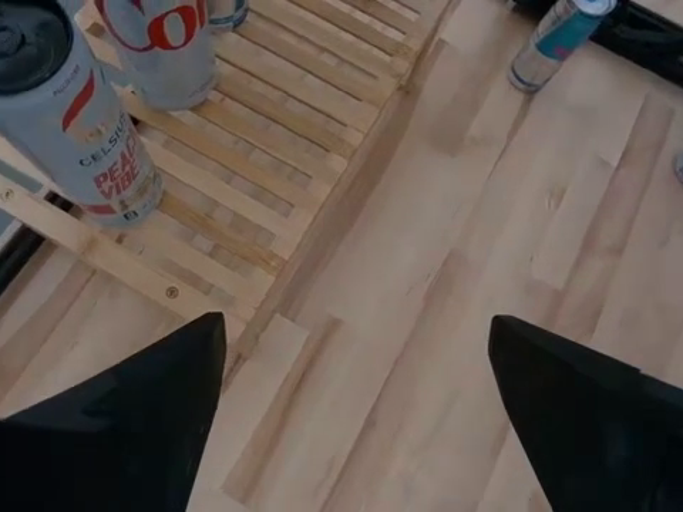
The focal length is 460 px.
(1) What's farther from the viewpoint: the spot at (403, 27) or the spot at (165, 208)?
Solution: The spot at (403, 27).
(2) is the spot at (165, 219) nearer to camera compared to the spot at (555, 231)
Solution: yes
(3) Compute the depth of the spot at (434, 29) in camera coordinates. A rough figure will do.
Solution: I'd say 42 centimeters.
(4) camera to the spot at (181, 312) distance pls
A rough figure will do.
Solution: 31 centimeters from the camera.
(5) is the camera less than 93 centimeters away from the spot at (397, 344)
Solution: yes
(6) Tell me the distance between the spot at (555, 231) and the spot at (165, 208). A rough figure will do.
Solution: Roughly 45 centimeters.
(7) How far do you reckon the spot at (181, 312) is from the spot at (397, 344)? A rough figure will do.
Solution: Estimated: 26 centimeters.
